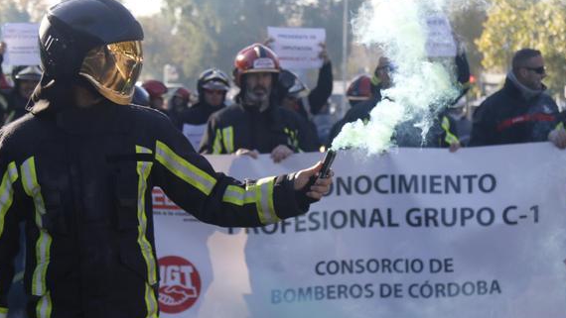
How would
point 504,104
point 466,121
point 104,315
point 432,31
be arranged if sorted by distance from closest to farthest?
1. point 104,315
2. point 432,31
3. point 504,104
4. point 466,121

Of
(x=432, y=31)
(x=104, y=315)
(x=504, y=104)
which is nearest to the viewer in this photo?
(x=104, y=315)

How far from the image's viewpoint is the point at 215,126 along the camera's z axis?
24.1 feet

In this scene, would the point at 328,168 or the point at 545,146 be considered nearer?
the point at 328,168

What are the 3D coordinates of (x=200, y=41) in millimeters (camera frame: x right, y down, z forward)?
(-4061, -5788, 54450)

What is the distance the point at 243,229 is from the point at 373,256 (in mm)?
845

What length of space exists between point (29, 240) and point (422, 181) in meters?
3.61

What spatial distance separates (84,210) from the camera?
12.4 feet

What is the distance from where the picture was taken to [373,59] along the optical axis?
325 inches

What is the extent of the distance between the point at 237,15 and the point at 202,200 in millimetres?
42402

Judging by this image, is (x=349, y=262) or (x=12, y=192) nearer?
(x=12, y=192)

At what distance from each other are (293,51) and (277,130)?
121 inches

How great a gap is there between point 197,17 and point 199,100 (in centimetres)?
4098

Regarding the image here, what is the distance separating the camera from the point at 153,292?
3.93 meters

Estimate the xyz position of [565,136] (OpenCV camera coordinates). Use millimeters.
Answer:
(1767, -143, 6987)

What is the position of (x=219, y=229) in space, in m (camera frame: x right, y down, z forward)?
(-0.40, 0.45, 7.10)

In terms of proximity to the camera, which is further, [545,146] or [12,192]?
[545,146]

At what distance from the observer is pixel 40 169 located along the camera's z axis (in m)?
3.79

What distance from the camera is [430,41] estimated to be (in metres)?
6.40

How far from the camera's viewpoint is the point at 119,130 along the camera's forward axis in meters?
3.87

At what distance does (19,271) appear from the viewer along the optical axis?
29.5 feet

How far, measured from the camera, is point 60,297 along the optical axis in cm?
378

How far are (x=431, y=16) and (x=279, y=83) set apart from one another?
8.66 ft
